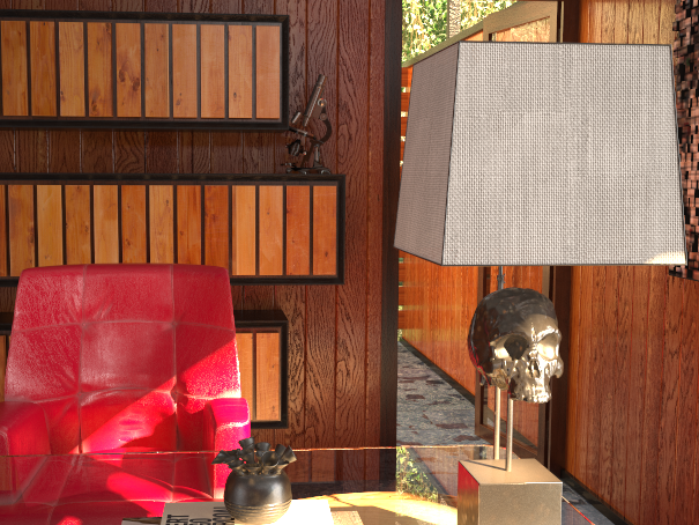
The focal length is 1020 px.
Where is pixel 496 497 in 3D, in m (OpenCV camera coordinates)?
(0.21, 0.33, 1.44)

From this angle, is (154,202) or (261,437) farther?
(261,437)

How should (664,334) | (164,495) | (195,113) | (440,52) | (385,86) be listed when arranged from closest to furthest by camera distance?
(440,52) < (164,495) < (664,334) < (195,113) < (385,86)

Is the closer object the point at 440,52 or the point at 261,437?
the point at 440,52

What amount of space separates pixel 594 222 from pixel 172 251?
2398mm

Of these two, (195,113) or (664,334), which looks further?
(195,113)

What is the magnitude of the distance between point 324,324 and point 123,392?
1288mm

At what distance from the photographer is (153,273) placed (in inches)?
109

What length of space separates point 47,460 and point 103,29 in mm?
1846

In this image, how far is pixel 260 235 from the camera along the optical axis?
11.6 ft

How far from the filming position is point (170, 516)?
1.49m

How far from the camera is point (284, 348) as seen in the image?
11.9ft

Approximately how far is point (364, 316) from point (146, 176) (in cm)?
101

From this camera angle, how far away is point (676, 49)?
3017 millimetres

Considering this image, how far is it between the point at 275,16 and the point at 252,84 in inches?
9.6

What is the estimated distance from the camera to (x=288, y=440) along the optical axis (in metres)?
3.95

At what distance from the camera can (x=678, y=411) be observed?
10.3ft

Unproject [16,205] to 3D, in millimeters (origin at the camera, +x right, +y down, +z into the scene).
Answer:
(-1123, -193, 3419)

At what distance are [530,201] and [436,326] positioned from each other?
16.7 ft

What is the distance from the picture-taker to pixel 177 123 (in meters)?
3.50

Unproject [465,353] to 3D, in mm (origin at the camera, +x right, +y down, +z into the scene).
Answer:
(633, 498, 5646)

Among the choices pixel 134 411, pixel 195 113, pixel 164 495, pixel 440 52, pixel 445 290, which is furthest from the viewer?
pixel 445 290

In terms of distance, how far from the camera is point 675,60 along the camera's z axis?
3.18 meters
